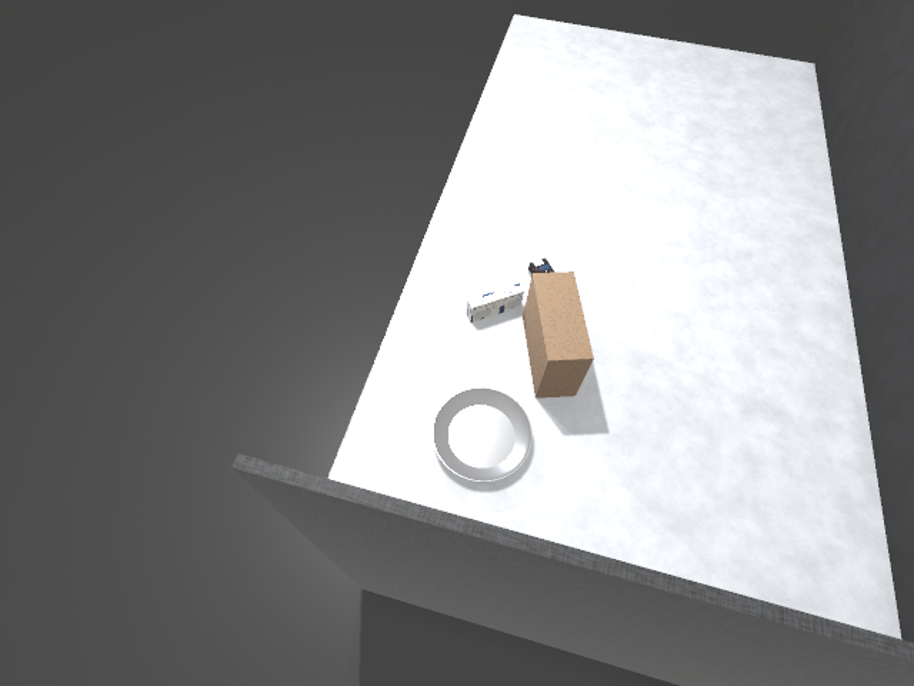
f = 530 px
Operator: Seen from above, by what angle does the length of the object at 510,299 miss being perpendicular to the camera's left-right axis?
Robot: 66 deg.
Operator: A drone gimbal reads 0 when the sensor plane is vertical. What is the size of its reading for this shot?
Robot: 59 deg.
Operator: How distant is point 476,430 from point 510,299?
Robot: 33.7 cm.
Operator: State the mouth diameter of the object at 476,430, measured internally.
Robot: 21.0 cm.
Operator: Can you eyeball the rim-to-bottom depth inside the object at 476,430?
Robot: 2.0 cm.
